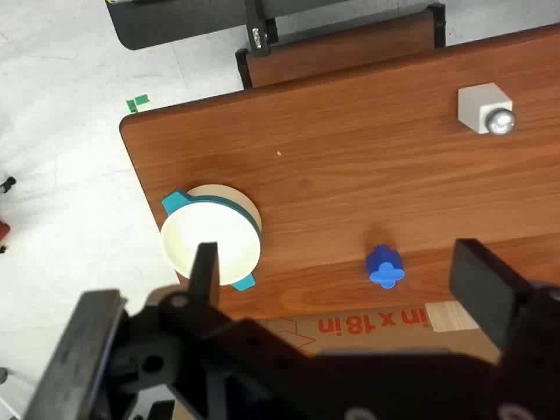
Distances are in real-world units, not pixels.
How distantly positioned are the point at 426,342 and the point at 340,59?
70.0 cm

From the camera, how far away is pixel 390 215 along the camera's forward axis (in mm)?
562

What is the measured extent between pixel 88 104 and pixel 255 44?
102.4cm

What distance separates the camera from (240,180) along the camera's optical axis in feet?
1.794

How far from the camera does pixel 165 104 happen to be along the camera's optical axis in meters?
1.263

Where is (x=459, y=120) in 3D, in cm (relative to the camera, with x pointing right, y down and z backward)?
(20.3, -10.2, -49.5)

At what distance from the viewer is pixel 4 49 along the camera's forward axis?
1197 mm

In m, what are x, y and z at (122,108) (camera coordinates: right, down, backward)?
(-0.479, -0.309, -1.278)

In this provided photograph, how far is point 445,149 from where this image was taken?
20.20 inches

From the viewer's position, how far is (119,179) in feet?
4.628

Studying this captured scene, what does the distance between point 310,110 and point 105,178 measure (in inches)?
43.48

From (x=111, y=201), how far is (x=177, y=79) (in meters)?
0.508

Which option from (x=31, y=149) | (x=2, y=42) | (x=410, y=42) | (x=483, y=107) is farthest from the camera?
(x=31, y=149)

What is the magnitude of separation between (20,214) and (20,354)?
2.650 ft

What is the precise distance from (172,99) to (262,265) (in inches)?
32.05

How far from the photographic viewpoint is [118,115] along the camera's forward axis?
4.230 feet

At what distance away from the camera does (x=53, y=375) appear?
0.268 ft

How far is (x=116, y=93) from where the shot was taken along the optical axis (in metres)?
1.254

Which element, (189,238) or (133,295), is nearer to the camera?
(189,238)

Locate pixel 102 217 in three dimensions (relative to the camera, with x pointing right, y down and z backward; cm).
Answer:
(-63.3, 2.8, -149.7)

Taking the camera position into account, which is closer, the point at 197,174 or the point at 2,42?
the point at 197,174

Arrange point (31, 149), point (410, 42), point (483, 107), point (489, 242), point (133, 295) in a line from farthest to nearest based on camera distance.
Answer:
1. point (133, 295)
2. point (31, 149)
3. point (410, 42)
4. point (489, 242)
5. point (483, 107)

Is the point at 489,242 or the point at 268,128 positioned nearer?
the point at 268,128
